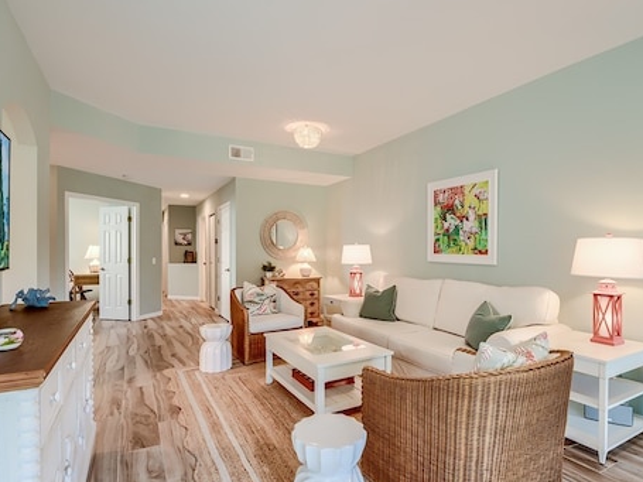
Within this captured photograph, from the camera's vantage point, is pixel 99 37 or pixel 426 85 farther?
pixel 426 85

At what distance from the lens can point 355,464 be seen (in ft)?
4.98

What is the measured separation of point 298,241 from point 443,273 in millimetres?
2696

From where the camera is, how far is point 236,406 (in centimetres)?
290

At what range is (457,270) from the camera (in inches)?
152

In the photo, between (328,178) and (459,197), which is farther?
(328,178)

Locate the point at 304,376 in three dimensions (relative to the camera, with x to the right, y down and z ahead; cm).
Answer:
(-14, 116, 309)

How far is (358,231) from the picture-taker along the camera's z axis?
547 centimetres

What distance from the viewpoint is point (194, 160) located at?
4564mm

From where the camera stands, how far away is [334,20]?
91.4 inches

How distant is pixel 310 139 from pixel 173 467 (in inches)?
121

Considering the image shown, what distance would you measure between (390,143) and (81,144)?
3602 mm

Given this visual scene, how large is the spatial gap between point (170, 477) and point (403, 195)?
3735 mm

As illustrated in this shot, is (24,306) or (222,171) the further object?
(222,171)

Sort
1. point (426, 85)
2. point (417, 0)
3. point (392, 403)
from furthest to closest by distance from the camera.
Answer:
point (426, 85) → point (417, 0) → point (392, 403)

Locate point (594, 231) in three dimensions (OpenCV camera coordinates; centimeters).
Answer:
(208, -7, 271)

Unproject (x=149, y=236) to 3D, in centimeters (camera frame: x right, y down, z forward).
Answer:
(-308, -7, 665)

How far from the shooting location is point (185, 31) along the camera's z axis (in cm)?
247

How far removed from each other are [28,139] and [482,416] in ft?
11.3

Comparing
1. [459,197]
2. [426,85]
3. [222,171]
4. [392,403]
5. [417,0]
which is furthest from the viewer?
[222,171]

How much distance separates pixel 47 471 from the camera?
1.13 metres

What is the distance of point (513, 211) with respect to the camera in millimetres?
3295

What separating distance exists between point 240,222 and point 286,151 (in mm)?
1301
